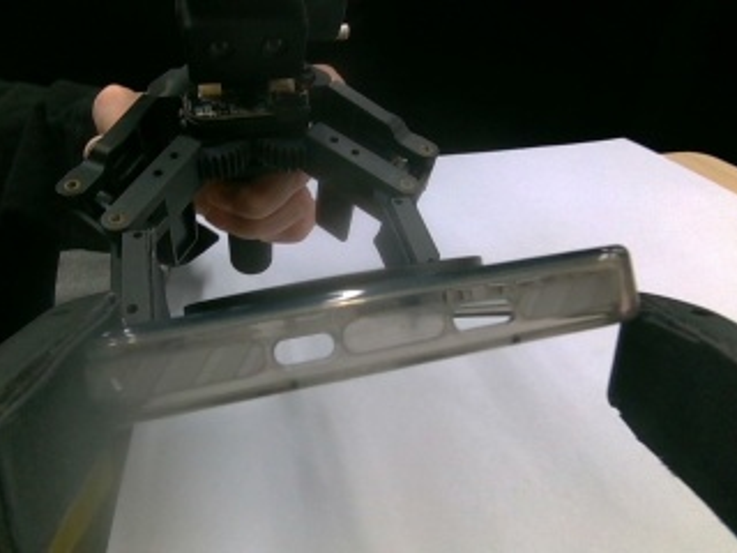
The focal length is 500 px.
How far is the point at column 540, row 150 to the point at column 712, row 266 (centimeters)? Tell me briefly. Around 23.9 cm.
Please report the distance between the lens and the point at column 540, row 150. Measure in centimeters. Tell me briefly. I'd say 57.5 cm.
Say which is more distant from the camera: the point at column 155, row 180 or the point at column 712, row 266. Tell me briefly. Looks like the point at column 712, row 266.
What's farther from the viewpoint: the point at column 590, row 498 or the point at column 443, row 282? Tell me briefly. The point at column 590, row 498.
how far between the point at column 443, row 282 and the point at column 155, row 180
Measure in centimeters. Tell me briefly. Best guess: 13.0 cm.
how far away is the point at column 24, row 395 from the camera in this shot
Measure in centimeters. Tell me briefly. That's 5.9 cm.
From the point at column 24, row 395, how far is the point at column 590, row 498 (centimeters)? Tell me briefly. approx 23.4 cm
